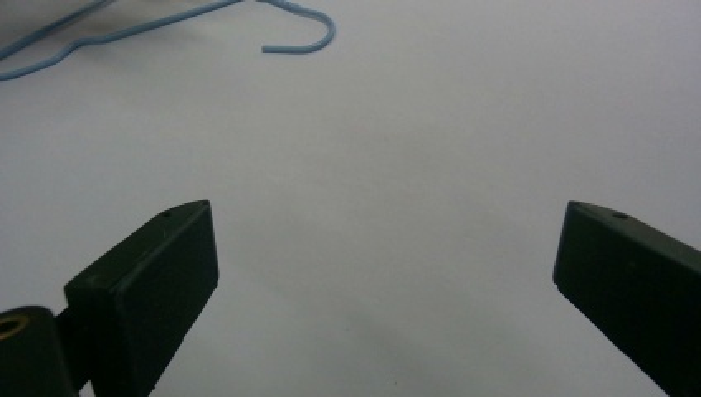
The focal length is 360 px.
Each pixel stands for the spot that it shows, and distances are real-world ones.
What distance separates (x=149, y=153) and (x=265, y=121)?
75 millimetres

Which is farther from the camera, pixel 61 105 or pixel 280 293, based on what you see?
pixel 61 105

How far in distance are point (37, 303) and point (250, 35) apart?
0.22m

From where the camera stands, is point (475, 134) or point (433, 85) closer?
point (475, 134)

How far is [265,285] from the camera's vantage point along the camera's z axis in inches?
7.02

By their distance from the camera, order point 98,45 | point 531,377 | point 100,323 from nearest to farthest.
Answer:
point 100,323
point 531,377
point 98,45

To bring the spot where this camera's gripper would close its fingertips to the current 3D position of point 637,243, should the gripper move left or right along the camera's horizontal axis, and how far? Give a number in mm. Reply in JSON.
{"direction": "right", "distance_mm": 49}

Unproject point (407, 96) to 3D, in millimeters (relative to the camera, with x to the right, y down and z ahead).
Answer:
(39, -69, 241)

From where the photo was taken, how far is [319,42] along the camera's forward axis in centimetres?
27.4

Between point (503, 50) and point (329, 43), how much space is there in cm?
12.9

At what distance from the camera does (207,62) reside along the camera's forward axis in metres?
0.27

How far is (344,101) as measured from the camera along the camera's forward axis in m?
0.24

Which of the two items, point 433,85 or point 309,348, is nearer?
point 309,348

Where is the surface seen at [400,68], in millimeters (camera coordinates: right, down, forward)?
(37, -93, 256)

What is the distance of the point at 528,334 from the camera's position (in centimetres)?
16.1

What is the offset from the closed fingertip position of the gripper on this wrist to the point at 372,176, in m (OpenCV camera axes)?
(0.005, -0.022, 0.097)

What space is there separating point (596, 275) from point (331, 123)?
178mm

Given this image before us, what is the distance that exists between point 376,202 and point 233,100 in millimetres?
126

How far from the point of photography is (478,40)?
0.27m

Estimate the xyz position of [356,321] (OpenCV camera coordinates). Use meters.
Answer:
(0.003, 0.057, 0.168)

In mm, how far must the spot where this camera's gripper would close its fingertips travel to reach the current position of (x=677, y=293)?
70

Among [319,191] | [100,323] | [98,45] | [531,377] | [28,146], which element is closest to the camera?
[100,323]

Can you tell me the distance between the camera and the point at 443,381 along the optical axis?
0.15 meters

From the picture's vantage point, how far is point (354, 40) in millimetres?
275

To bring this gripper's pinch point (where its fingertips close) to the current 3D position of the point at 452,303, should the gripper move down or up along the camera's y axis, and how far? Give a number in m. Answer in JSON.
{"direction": "down", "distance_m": 0.041}

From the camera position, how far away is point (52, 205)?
0.680 ft

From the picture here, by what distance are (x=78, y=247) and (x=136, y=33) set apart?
0.618 ft
